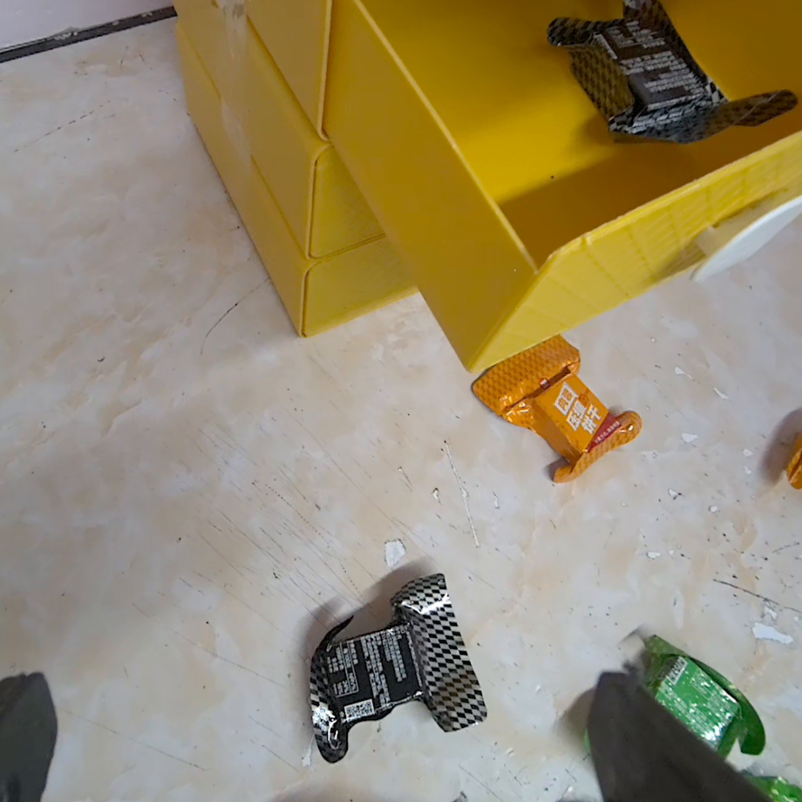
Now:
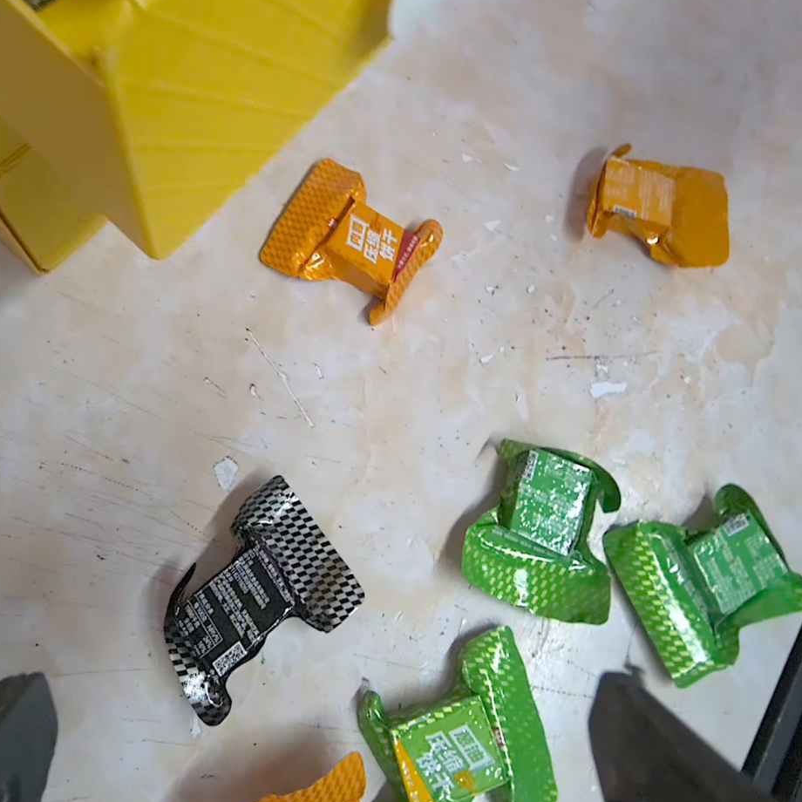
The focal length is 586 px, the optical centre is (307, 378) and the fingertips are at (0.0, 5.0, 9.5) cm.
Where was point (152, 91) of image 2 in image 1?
[548, 284]
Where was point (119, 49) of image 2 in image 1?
[561, 260]
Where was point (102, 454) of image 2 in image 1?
[301, 493]
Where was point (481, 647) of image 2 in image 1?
out of view
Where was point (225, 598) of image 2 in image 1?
[370, 657]
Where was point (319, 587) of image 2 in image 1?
[448, 688]
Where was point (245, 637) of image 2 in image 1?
[377, 698]
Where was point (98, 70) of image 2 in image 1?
[541, 266]
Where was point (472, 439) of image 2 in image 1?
[621, 622]
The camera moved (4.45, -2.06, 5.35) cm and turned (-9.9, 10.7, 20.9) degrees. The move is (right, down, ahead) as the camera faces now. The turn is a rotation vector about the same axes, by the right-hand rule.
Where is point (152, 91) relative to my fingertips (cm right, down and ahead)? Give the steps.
Same point in image 1: (548, 284)
Lens distortion: small
With the camera's turn undone = (548, 284) rotated by (9.9, -10.7, -20.9) degrees = (373, 124)
Parallax in x = 373 − 152 = 221 px
Pixels from centre = 373 − 307 = 66 px
Depth = (focal length × move right − pixels from centre × move ahead) ÷ parallax = (586 × 4.45 − 66 × 5.35) ÷ 221 = (2607.7 − 353.1) ÷ 221 = 2254.6 ÷ 221 = 10.2 cm
Right of the camera ≈ -2.7 cm
Down from the camera ≈ -4.7 cm
From the fingertips = (right, down, depth) − fingertips = (-2.7, -4.7, 10.2) − (0.0, 5.0, 9.5) = (-2.7, -9.7, 0.7) cm
Would the fingertips close on that exact spot? no
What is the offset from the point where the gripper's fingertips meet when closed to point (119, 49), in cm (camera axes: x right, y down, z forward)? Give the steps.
Same point in image 1: (561, 260)
Lens distortion: small
With the camera's turn undone = (561, 260) rotated by (9.9, -10.7, -20.9) degrees = (377, 95)
Parallax in x = 377 − 119 = 258 px
Pixels from centre = 377 − 307 = 70 px
Depth = (focal length × move right − pixels from centre × move ahead) ÷ parallax = (586 × 4.45 − 70 × 5.35) ÷ 258 = (2607.7 − 374.5) ÷ 258 = 2233.2 ÷ 258 = 8.7 cm
Right of the camera ≈ -2.8 cm
Down from the camera ≈ -4.6 cm
From the fingertips = (right, down, depth) − fingertips = (-2.8, -4.6, 8.7) − (0.0, 5.0, 9.5) = (-2.8, -9.6, -0.8) cm
Would the fingertips close on that exact spot? no
